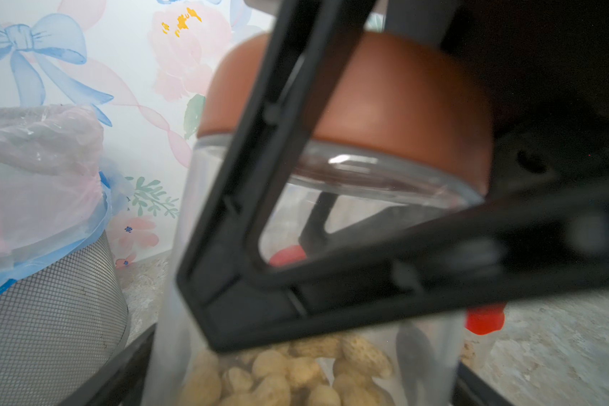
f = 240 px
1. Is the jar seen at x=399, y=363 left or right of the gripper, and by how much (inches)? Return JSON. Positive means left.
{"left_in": -1.1}
